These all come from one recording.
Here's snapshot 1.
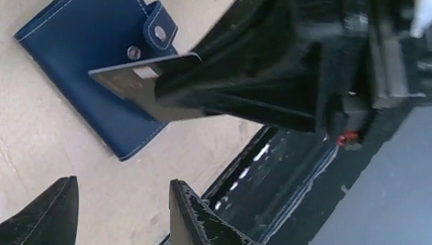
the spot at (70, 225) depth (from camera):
12.2 centimeters
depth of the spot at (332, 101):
16.2 centimeters
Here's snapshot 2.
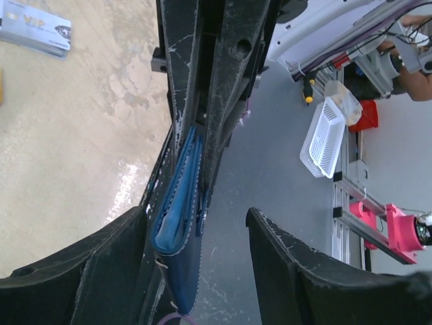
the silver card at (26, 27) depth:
40.4 centimeters
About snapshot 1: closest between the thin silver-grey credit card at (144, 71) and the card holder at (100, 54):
the thin silver-grey credit card
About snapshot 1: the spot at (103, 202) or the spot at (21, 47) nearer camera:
the spot at (21, 47)
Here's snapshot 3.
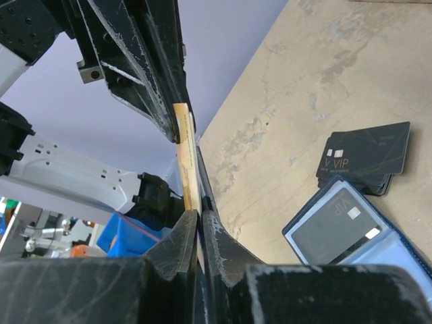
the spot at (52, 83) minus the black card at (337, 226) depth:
37.9 centimeters
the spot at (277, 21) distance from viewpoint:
63.3 centimeters
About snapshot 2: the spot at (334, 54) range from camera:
79.6 centimeters
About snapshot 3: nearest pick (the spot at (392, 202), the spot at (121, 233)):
the spot at (392, 202)
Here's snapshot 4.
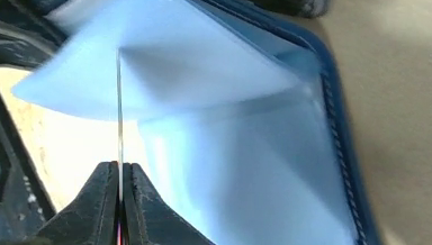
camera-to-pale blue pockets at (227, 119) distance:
18.2 centimeters
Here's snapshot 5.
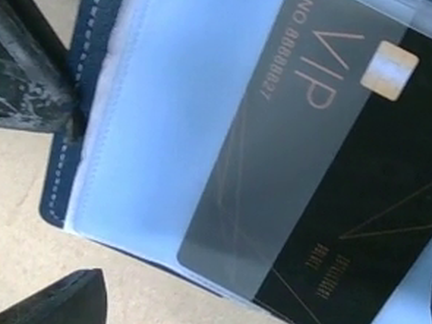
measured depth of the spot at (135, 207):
16.7 centimeters
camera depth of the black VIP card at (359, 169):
14.2 centimeters
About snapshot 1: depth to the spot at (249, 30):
16.4 centimeters
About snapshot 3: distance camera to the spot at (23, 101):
68.8 centimeters
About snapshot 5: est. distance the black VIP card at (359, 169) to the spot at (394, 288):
3.2 centimeters
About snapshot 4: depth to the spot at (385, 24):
14.3 centimeters
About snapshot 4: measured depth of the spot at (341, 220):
15.8 centimeters
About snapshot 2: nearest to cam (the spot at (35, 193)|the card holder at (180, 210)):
the card holder at (180, 210)
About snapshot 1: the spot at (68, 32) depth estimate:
23.5 centimeters
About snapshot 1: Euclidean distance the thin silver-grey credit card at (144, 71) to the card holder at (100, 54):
6.1 centimeters
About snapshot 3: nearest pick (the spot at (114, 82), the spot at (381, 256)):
the spot at (114, 82)
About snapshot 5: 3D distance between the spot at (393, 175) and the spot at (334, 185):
1.4 centimeters
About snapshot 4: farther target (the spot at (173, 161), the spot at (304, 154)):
the spot at (173, 161)
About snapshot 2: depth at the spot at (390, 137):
266.9 centimeters
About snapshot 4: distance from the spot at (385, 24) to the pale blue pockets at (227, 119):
6.3 centimeters
